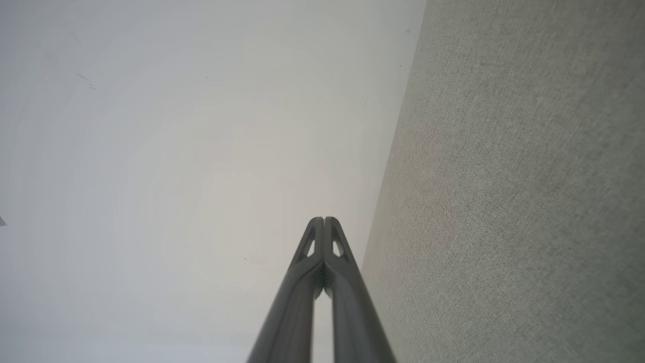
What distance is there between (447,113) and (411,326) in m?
0.226

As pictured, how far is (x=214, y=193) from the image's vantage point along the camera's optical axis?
26.13 inches

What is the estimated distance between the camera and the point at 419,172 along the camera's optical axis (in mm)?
274

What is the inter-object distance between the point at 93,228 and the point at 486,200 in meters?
0.957

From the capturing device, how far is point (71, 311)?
88.0 centimetres

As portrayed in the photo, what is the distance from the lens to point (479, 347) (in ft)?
0.567

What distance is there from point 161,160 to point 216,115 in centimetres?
19.3

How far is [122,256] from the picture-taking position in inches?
30.14

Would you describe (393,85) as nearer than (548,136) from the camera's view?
No

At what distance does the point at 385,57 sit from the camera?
0.523 m

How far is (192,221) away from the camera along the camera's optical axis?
706 millimetres

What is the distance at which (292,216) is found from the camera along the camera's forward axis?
28.18 inches

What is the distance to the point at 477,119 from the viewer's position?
0.186 meters

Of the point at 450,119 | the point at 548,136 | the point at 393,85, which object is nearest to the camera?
the point at 548,136

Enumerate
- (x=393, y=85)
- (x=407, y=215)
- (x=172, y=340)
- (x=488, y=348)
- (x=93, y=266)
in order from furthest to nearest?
1. (x=172, y=340)
2. (x=93, y=266)
3. (x=393, y=85)
4. (x=407, y=215)
5. (x=488, y=348)

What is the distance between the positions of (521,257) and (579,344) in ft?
0.153

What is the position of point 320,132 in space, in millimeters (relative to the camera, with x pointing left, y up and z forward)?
(2, 118, 602)

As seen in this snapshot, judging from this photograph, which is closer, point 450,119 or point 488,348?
point 488,348

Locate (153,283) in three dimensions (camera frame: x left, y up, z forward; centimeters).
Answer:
(57.0, -34.5, 83.3)

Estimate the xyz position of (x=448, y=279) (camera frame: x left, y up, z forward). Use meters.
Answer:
(-0.108, -0.083, 0.210)

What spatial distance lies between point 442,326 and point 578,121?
7.37 inches

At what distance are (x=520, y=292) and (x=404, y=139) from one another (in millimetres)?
222

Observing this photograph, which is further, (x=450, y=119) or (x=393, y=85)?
(x=393, y=85)
